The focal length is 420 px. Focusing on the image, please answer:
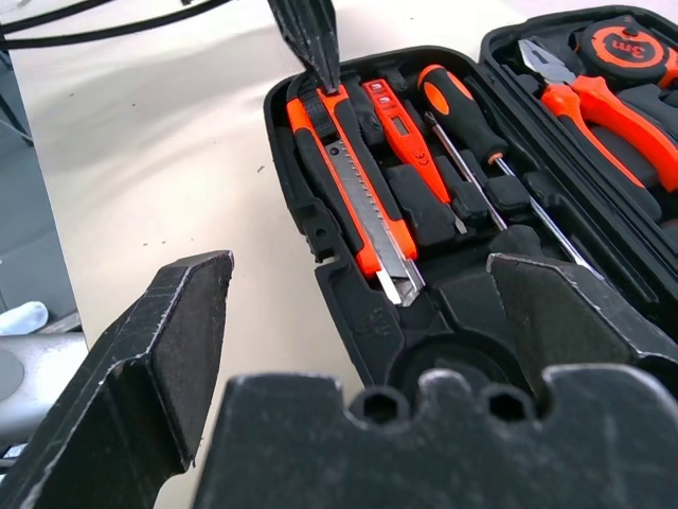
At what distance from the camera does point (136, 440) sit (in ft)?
0.199

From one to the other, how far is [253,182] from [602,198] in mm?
182

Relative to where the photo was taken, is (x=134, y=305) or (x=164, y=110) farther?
(x=164, y=110)

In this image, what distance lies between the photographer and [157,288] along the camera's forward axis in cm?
7.3

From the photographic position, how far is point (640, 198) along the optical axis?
8.13 inches

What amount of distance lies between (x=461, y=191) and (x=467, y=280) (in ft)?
0.163

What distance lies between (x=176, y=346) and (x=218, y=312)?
0.084 ft

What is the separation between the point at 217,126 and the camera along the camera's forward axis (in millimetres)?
271

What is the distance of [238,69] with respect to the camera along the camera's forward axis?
30.3 centimetres

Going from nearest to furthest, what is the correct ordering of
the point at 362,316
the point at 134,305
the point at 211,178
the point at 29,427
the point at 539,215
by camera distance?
1. the point at 134,305
2. the point at 362,316
3. the point at 539,215
4. the point at 211,178
5. the point at 29,427

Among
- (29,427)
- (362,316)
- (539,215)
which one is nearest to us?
(362,316)

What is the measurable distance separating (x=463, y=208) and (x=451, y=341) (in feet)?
0.220

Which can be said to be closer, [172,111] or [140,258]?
[140,258]

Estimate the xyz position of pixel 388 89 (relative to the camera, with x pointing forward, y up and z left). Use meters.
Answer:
(0.253, 0.097, -0.032)

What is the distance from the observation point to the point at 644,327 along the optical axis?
0.063m

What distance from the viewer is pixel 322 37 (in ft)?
0.726

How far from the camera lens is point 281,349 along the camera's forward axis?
0.191m

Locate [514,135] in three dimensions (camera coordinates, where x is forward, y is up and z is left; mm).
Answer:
(234, 64, -100)

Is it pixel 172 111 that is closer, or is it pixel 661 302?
pixel 661 302

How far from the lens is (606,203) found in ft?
0.668

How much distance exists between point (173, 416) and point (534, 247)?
17.6 centimetres

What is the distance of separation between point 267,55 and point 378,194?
0.170 m

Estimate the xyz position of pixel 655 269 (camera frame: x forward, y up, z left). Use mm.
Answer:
(184, -8, -140)
